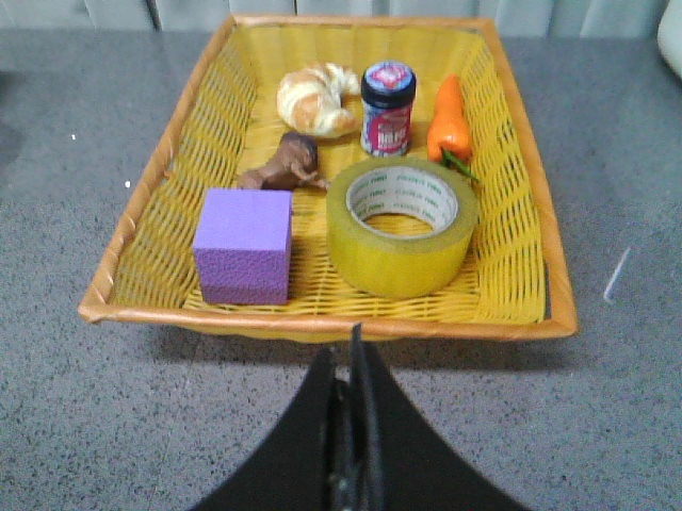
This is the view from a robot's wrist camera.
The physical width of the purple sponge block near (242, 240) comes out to 6 cm.
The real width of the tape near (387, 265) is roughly 10 cm.
